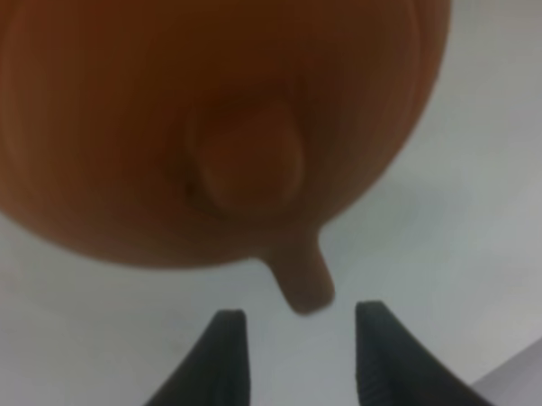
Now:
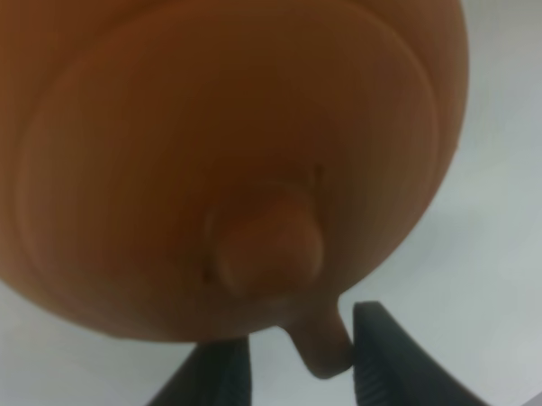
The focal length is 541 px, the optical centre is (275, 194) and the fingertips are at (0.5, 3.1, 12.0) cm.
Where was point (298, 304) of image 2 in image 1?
[276, 229]
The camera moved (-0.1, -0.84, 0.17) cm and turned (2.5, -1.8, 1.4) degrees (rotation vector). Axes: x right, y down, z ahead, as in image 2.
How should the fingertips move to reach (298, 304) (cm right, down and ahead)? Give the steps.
Match in image 1: (276, 229)
Lens distortion: small
Corrected for the turn = (276, 229) rotated by (-2.5, 1.8, -1.4) degrees = (294, 253)
Disparity in y = 253 - 304 = -51 px
Pixels from centre = 253 - 194 = 59 px
Depth = (focal length * move down - pixels from centre * move ahead) / disparity = (541 * (-0.84) - 59 * 0.17) / (-51) = (-454.44 - 10.03) / (-51) = -464.47 / (-51) = 9.1 cm
Right of the camera = (x - centre x) * depth / focal length = (298 - 275) * 9.1 / 541 = 0.4 cm
Down from the camera = (y - centre y) * depth / focal length = (304 - 194) * 9.1 / 541 = 1.9 cm
Offset = (right, down, depth) - fingertips = (0.4, 1.9, 9.1) - (0.5, 3.1, 12.0) = (-0.1, -1.2, -2.9) cm
Would the fingertips close on that exact spot? no
